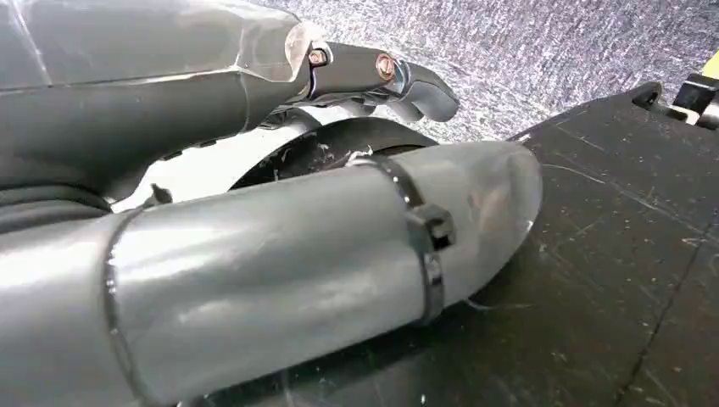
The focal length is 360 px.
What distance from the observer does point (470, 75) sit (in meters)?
0.772

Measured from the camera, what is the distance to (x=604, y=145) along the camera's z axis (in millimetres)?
103

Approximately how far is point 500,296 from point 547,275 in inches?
0.40

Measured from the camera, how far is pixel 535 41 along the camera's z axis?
26.60 inches

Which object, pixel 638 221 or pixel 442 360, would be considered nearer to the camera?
pixel 442 360

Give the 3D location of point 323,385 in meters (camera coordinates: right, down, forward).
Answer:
(-0.006, 0.026, 0.052)

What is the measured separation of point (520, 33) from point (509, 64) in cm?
5.6

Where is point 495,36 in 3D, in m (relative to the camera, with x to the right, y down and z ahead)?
(0.261, -0.339, 0.726)

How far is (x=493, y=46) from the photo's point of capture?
73.2cm

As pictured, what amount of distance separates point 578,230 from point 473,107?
75.6 centimetres

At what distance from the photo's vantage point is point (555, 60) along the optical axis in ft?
2.150

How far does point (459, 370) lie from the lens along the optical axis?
2.03 inches

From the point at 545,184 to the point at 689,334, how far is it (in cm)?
4.0

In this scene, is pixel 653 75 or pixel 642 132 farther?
pixel 653 75

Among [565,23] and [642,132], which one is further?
[565,23]

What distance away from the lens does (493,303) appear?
59mm

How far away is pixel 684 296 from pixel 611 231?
0.64 inches

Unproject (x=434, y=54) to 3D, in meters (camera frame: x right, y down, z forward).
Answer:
(0.157, -0.345, 0.828)

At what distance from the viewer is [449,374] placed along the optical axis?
51 millimetres

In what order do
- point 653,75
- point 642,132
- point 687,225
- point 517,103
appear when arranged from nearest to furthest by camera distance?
point 687,225 → point 642,132 → point 653,75 → point 517,103

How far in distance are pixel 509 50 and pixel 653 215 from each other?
29.05 inches

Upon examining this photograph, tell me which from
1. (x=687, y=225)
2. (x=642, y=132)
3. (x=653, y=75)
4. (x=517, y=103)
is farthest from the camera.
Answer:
(x=517, y=103)

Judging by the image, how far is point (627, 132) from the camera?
0.111 m
